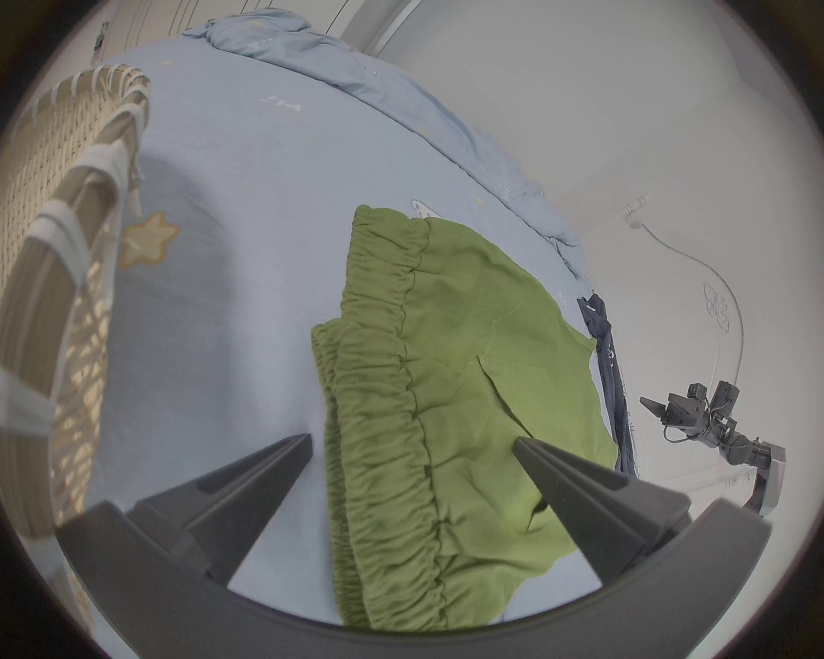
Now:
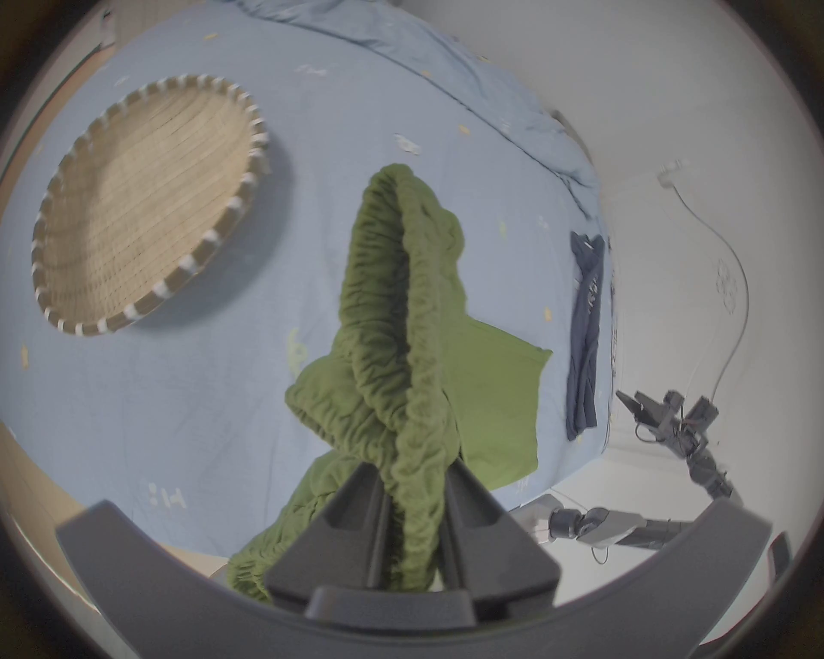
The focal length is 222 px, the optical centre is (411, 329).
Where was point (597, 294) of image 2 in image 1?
[614, 360]
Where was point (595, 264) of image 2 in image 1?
[606, 329]
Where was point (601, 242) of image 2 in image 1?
[600, 301]
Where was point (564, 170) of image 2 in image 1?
[554, 233]
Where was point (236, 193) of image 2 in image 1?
moved
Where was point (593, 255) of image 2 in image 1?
[601, 319]
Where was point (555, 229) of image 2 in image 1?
[568, 302]
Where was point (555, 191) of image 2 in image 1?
[553, 257]
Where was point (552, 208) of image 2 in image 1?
[559, 278]
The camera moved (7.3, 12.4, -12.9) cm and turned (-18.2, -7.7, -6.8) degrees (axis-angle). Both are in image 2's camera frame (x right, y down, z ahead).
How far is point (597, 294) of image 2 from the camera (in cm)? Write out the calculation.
Same point in image 1: (614, 360)
Lens distortion: too large to triangulate
Estimated depth ≈ 57.9 cm
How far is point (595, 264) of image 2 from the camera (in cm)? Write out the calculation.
Same point in image 1: (606, 329)
Lens distortion: too large to triangulate
Estimated depth ≈ 56.1 cm
